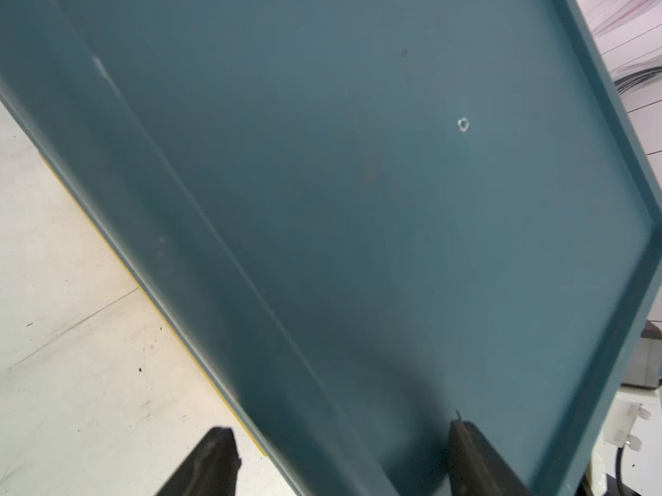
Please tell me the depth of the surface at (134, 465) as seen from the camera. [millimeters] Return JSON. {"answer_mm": 250}
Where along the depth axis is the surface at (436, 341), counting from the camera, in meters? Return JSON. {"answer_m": 0.105}
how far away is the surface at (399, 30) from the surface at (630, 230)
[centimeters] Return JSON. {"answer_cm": 13.2}
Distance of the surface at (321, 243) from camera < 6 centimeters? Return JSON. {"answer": false}
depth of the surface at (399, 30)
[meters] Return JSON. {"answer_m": 0.108}
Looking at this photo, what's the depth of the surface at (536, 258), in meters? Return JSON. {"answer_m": 0.129}
